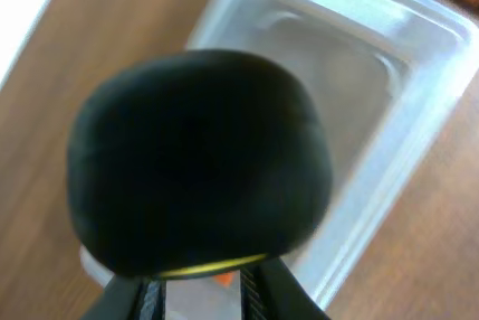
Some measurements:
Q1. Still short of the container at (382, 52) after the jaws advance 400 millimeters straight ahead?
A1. no

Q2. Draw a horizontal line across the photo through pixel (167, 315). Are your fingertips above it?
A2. Yes.

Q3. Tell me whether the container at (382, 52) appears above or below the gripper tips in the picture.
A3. In the picture, the container at (382, 52) is above the gripper tips.

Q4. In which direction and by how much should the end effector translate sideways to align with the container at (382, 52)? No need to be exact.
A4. I'd say 17 centimeters right.

